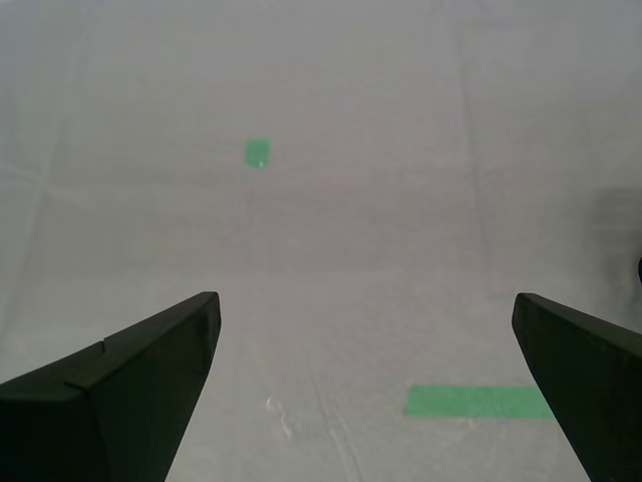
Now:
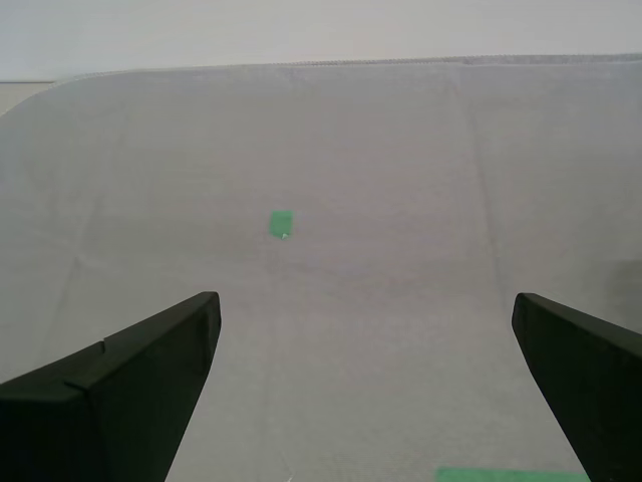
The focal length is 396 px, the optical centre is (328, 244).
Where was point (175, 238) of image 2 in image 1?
[146, 168]
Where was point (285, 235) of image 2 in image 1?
[261, 164]
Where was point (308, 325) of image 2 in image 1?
[285, 255]
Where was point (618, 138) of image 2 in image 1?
[613, 61]
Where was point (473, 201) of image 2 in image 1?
[457, 129]
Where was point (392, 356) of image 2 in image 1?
[369, 285]
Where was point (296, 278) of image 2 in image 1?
[273, 208]
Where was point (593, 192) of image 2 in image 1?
[580, 120]
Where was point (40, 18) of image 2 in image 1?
out of view
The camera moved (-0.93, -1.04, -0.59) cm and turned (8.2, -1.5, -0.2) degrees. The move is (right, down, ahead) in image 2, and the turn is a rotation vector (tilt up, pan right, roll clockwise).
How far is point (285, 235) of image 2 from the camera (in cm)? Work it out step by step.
In image 1: (261, 164)
Lens distortion: small
Corrected for the turn = (261, 164) rotated by (-8.2, 1.5, 0.2) degrees = (273, 222)
Parallax in y = 222 - 235 = -13 px
Pixels from centre = 222 - 244 = -22 px
Depth = (focal length * move down - pixels from centre * move ahead) / parallax = (396 * (-1.04) - (-22) * (-0.59)) / (-13) = (-411.84 - 12.98) / (-13) = -424.82 / (-13) = 32.7 cm
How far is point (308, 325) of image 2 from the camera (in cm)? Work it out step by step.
In image 1: (285, 255)
Lens distortion: small
Corrected for the turn = (285, 255) rotated by (-8.2, 1.5, 0.2) degrees = (295, 312)
Parallax in x = 295 - 308 = -13 px
Pixels from centre = 295 - 328 = -33 px
Depth = (focal length * move right - pixels from centre * move ahead) / parallax = (396 * (-0.93) - (-33) * (-0.59)) / (-13) = (-368.28 - 19.47) / (-13) = -387.75 / (-13) = 29.8 cm
